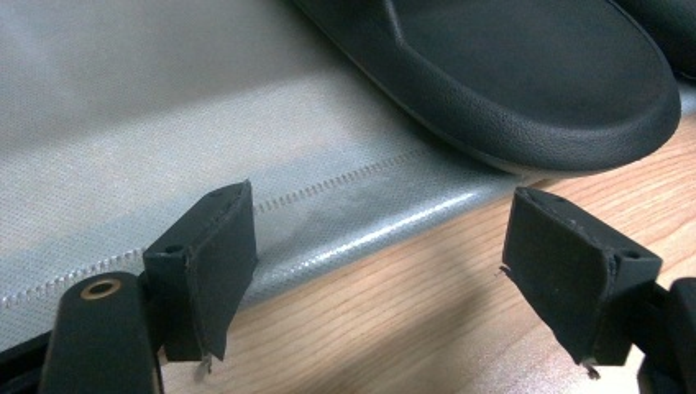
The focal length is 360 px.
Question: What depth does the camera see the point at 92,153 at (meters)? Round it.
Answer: Roughly 0.12 meters.

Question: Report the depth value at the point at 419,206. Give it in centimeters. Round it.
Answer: Roughly 12 centimeters.

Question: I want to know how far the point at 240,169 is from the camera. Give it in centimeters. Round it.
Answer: Roughly 12 centimeters.

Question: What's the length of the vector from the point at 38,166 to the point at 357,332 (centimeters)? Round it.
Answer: Roughly 12 centimeters.

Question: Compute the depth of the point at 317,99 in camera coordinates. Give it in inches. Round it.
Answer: Roughly 6 inches.

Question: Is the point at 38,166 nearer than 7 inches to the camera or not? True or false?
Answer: True.

